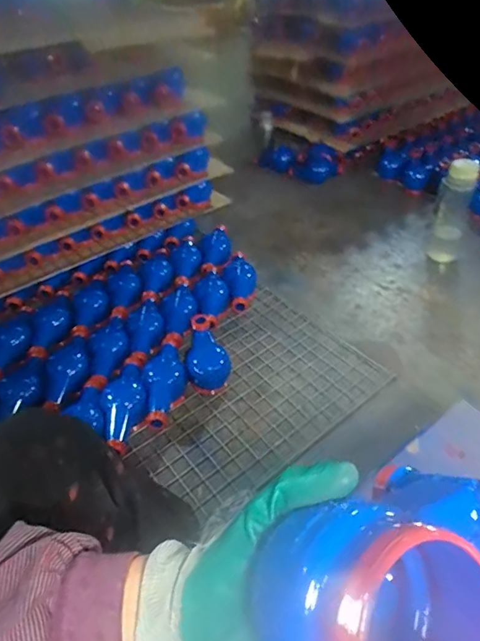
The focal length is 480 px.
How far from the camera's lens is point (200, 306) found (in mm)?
1129

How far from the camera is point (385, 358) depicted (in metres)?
1.06

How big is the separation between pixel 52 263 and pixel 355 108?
43.24 inches

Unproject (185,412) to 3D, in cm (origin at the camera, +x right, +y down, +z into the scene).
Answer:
(-11.3, 19.0, 98.6)

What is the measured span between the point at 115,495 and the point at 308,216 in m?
1.34

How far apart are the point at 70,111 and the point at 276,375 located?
28.74 inches

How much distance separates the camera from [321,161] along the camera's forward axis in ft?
5.21

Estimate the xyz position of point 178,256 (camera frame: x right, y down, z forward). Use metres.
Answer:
(-0.162, -0.168, 1.247)

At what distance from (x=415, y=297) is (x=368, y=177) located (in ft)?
2.00

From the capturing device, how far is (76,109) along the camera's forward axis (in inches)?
40.68

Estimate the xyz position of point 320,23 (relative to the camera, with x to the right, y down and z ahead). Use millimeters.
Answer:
(237, -872, 1382)

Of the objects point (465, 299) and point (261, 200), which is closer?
point (465, 299)

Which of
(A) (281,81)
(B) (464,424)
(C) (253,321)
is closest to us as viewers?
(B) (464,424)

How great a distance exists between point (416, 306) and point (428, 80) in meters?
0.96

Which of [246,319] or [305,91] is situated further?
[305,91]

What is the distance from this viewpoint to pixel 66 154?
1.08 meters

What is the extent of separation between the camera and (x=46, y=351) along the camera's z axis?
1.05 metres

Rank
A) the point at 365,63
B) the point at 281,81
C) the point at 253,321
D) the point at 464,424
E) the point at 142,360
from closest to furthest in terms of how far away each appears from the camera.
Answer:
the point at 464,424 < the point at 142,360 < the point at 253,321 < the point at 365,63 < the point at 281,81

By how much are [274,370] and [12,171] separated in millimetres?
729

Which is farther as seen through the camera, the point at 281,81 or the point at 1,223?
the point at 281,81

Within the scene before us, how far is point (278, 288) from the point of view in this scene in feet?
4.07

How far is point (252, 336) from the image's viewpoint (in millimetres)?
1125

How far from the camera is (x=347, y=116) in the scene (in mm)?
1596
